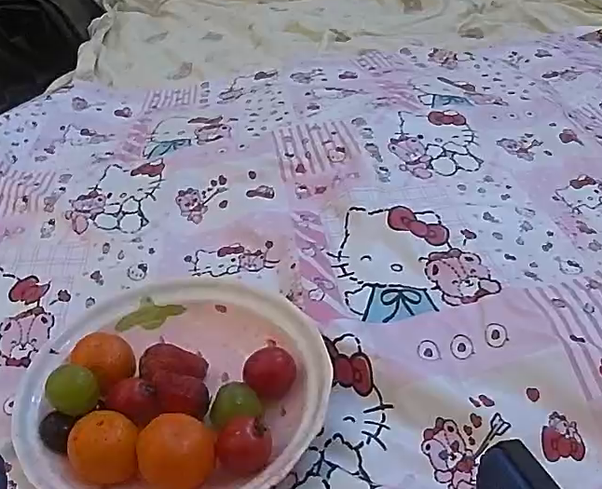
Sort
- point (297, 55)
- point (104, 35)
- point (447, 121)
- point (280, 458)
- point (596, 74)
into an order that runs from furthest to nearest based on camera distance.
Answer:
point (104, 35) > point (297, 55) > point (596, 74) > point (447, 121) > point (280, 458)

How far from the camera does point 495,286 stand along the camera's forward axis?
37.5cm

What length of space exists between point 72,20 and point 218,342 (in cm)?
107.2

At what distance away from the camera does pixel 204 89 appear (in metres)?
0.861

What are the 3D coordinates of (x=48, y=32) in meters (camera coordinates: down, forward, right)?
(-0.464, 1.086, -0.525)

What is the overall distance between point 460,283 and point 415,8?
931mm

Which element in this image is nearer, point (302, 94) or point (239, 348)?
point (239, 348)

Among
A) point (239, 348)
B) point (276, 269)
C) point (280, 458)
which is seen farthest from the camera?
point (276, 269)

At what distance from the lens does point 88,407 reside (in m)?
0.315

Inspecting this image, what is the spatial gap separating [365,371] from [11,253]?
34.2 cm

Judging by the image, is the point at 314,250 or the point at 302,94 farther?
the point at 302,94

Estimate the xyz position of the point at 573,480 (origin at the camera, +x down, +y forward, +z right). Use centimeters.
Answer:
(12.0, 26.0, 14.7)

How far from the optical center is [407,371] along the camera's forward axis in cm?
32.8

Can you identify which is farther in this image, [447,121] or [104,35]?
[104,35]

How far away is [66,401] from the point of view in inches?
12.27

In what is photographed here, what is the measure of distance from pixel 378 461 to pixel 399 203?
24.8 centimetres

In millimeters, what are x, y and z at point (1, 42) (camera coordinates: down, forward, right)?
(-421, 998, -592)

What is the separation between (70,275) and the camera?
46.6 centimetres

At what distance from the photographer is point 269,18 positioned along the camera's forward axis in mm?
1138

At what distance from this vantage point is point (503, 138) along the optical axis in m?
0.567

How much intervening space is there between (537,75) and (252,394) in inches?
24.47

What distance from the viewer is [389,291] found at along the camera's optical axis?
15.52 inches

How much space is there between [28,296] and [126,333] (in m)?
0.108
